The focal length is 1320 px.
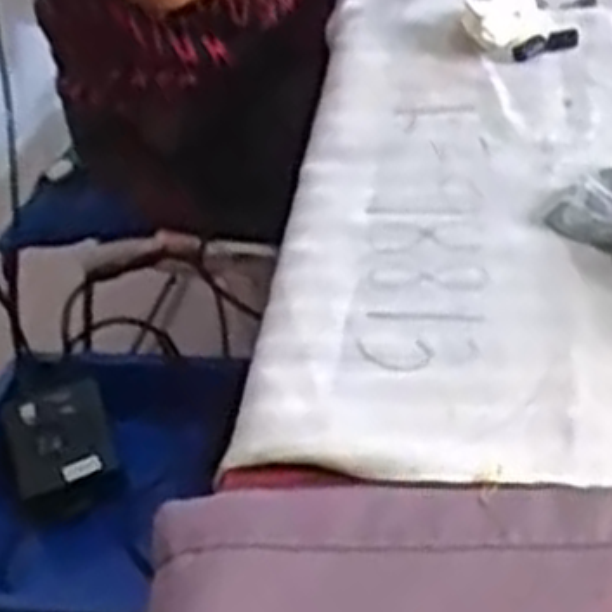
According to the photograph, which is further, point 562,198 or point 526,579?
point 562,198

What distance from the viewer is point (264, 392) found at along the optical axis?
60.9 centimetres

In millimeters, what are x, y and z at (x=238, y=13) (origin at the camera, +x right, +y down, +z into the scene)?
(-52, -225, 1010)

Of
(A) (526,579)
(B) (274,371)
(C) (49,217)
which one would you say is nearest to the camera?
(A) (526,579)

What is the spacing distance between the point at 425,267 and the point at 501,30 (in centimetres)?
22.0

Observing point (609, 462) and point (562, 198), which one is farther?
point (562, 198)

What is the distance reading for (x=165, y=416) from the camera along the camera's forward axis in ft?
3.350

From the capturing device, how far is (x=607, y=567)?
0.510m

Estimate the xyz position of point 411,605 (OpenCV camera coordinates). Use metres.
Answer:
(0.040, 0.113, 0.508)

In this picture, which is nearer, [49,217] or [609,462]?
[609,462]

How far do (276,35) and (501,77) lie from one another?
293mm

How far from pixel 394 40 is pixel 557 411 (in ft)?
1.235

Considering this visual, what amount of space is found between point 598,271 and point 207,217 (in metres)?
0.598

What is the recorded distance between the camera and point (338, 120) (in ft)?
2.597

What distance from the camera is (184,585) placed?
1.777 ft

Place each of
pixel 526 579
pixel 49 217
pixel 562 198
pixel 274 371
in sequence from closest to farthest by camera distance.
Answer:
pixel 526 579
pixel 274 371
pixel 562 198
pixel 49 217

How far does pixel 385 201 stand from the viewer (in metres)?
0.736

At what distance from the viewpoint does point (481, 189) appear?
0.755m

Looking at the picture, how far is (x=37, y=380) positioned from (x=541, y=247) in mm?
506

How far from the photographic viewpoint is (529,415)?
1.906ft

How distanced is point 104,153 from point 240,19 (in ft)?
0.632

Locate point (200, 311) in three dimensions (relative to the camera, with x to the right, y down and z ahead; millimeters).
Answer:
(-118, 5, 1507)

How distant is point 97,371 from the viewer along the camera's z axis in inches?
42.46
